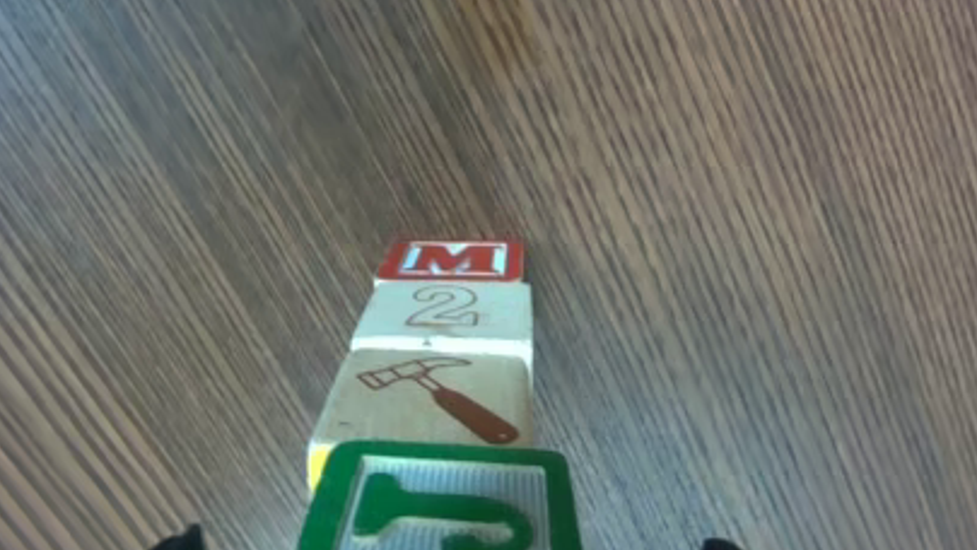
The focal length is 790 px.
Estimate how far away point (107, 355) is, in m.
0.205
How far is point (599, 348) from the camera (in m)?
0.193
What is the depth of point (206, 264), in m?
0.193
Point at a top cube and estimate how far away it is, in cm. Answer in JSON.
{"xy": [420, 259], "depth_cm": 17.3}
